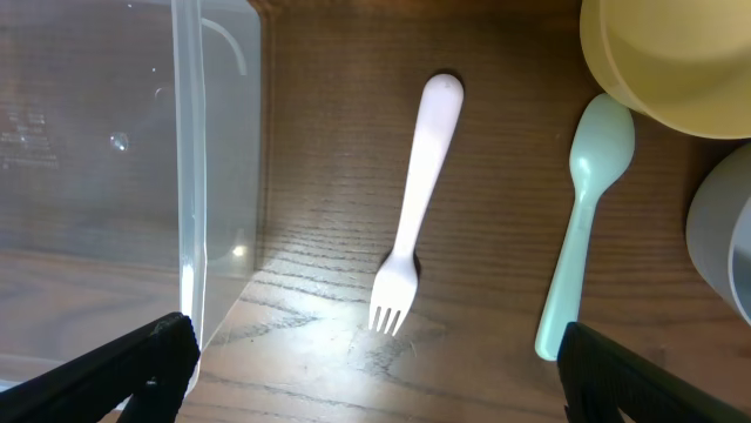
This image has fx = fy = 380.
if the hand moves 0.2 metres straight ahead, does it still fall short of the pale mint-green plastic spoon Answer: No
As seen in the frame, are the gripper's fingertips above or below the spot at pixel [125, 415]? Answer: Above
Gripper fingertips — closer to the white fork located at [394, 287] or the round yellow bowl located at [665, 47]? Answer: The white fork
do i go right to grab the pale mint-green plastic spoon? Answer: Yes
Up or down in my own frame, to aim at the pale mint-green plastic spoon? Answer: Up
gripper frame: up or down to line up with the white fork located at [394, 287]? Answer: Down
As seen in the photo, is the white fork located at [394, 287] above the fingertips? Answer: Yes
